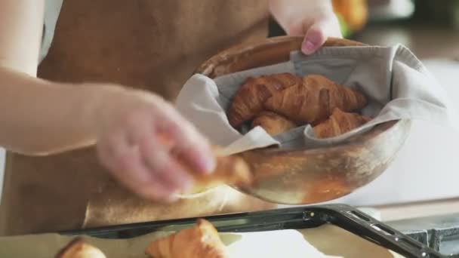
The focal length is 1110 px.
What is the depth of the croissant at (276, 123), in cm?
127.9
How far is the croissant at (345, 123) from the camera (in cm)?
124.0
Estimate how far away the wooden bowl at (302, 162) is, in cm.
118.7
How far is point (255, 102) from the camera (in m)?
1.305
